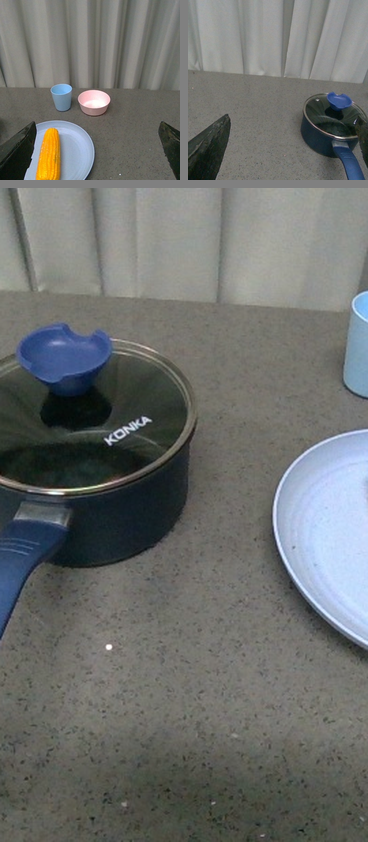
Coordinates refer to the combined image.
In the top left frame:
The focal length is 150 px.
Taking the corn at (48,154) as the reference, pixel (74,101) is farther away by twenty-eight centimetres.
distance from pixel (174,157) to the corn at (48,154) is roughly thirty-one centimetres
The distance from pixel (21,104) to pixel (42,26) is thirty-two centimetres.
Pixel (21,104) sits fifty-nine centimetres from the camera.
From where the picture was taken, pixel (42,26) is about fifty-seven centimetres away.
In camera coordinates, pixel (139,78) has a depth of seventy-two centimetres.
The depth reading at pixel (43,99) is sixty-three centimetres.
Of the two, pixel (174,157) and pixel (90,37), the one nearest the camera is pixel (174,157).
